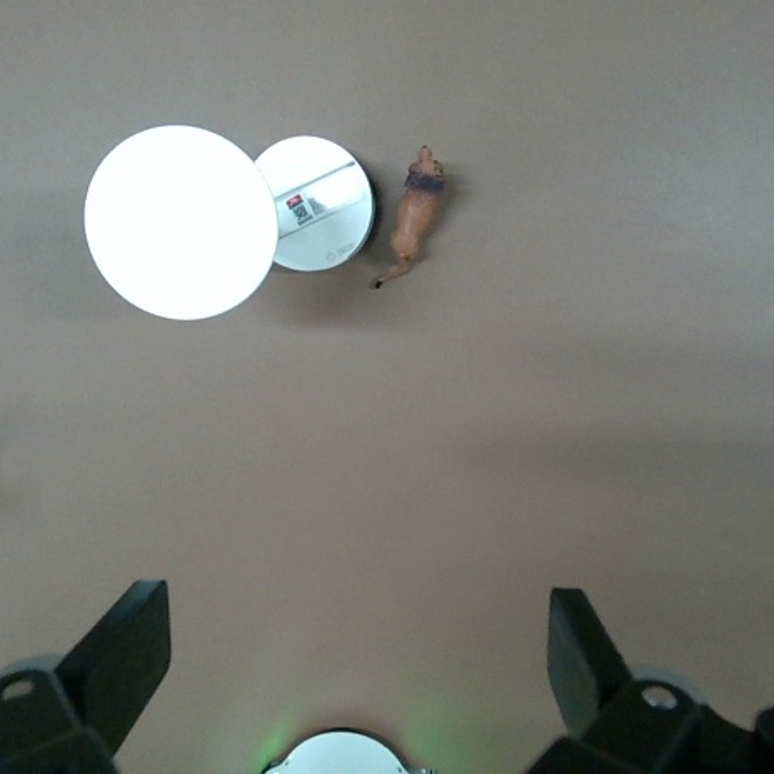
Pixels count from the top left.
How far is it from the fingertips to the reddish-brown lion figurine at x=419, y=202? Roughly is fine.
436 mm

